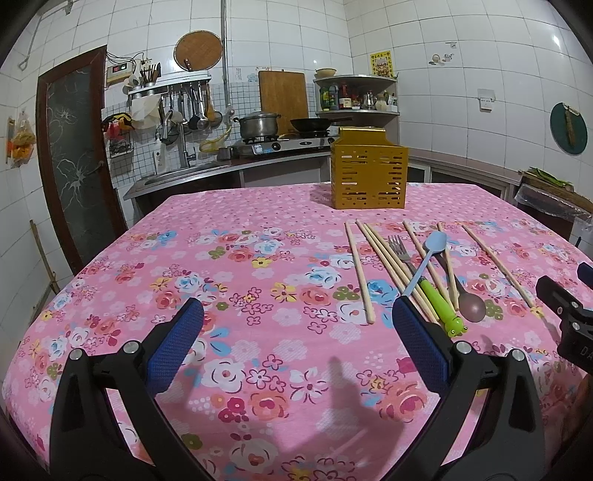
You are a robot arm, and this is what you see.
Operator: In this picture, how far from the camera is point (358, 50)? I need it in millimeters.
Robot: roughly 1699 millimeters
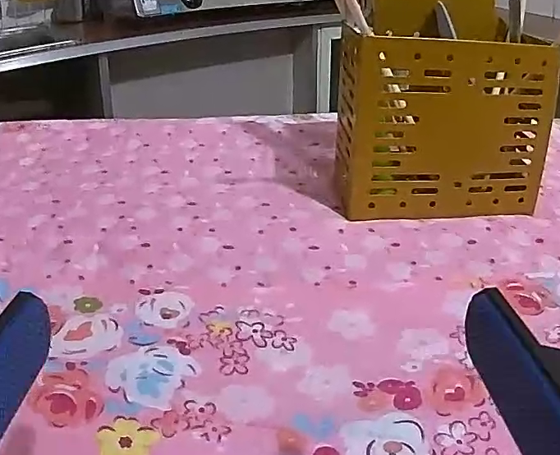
Operator: In this picture, how far from the camera is point (422, 16)? I need it in millimeters.
Robot: roughly 356 millimeters
